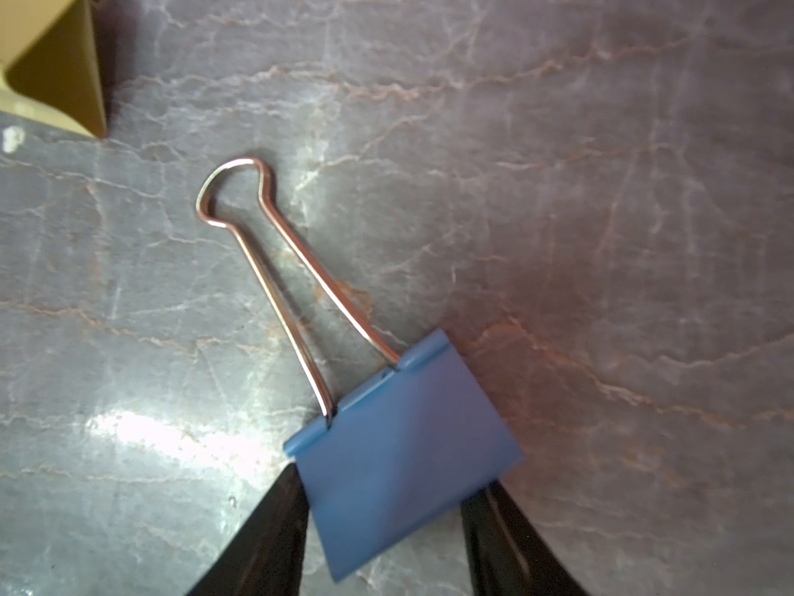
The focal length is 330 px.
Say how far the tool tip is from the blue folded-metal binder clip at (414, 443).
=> ~0.021 meters.
